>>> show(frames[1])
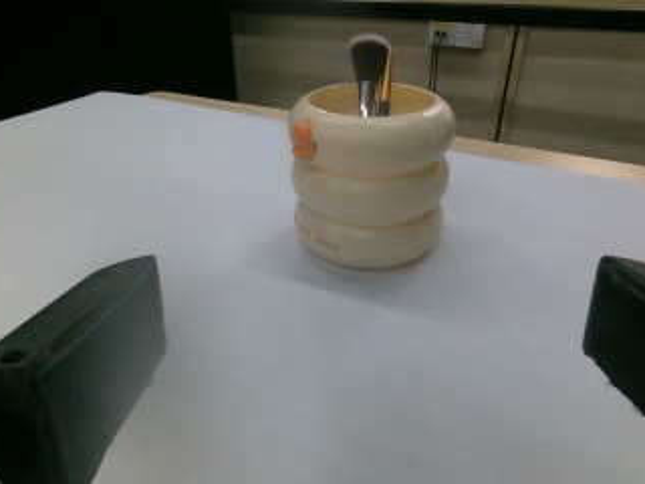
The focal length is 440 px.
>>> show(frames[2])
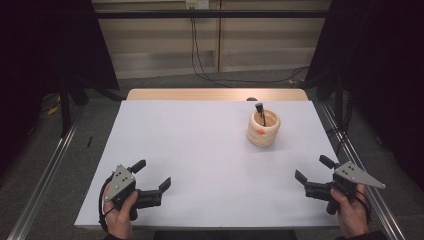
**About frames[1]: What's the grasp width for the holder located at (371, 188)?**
Approximately 9.5 cm.

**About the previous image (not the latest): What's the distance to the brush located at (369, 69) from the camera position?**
Approximately 28.5 cm.

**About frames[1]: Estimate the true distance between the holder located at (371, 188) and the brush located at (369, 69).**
Approximately 9.0 cm.

